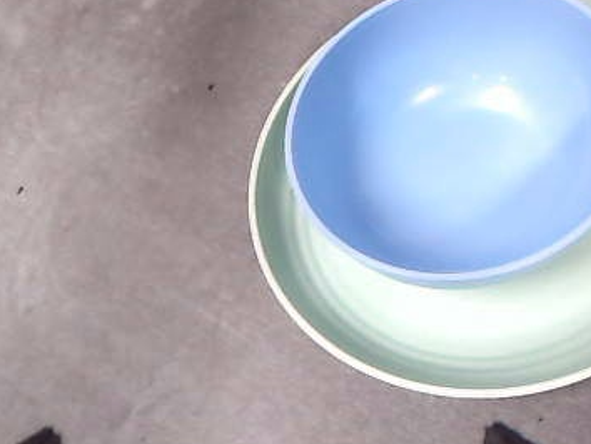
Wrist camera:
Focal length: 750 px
What distance separates the spot at 186,291 from the camera?
[a] 23.0 in [b] 36.5 in [c] 14.5 in [d] 58.0 in
-> c
Estimate depth: the spot at 456,393.
[a] 11.5 in [b] 24.6 in [c] 5.4 in
-> a
If you measured straight from the spot at 456,393 to the spot at 476,196 with a ruler, what would you get?
[a] 6.9 in [b] 3.9 in
-> b
How far away does the spot at 486,164 sit from the point where this was shot?
[a] 62.3 in [b] 29.6 in [c] 6.7 in [d] 14.0 in
-> d
